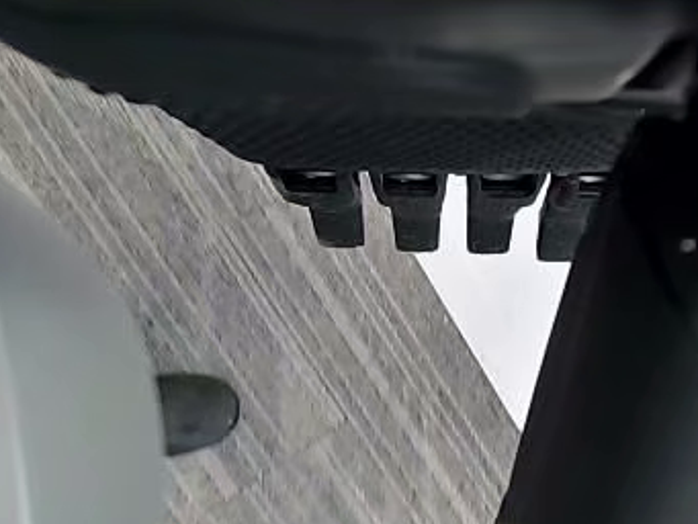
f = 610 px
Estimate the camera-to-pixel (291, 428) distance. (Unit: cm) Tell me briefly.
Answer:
57.3 cm, roughly.
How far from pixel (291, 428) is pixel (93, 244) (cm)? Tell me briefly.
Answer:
They're about 23.1 cm apart.
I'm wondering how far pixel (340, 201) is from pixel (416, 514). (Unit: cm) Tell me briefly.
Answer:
Around 52.0 cm.
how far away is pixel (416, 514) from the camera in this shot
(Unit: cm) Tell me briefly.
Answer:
Depth: 57.5 cm.
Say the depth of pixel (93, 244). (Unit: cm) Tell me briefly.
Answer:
Its depth is about 57.9 cm.
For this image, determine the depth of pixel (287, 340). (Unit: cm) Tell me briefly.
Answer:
Pixel (287, 340) sits about 59.2 cm away.
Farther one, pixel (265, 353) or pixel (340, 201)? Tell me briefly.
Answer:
The more distant is pixel (265, 353).
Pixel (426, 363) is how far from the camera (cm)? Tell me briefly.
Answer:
Around 61.5 cm.
